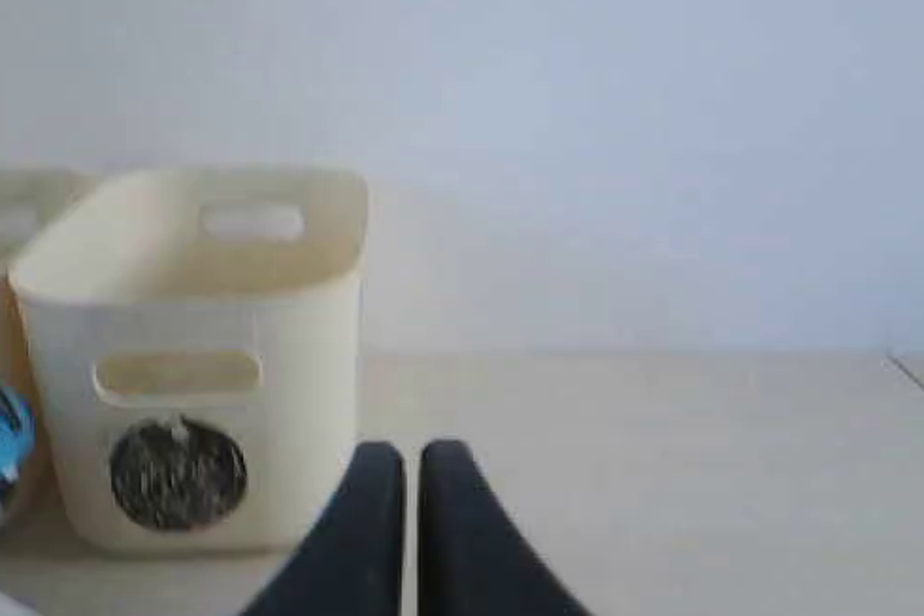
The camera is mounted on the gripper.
<question>What's the minimum gripper opening that fits around the circle bin located at (x=195, y=351), in m?</question>
<answer>0.159 metres</answer>
<question>distance camera the circle bin located at (x=195, y=351)
In m, please.</question>
<answer>About 0.441 metres from the camera.</answer>
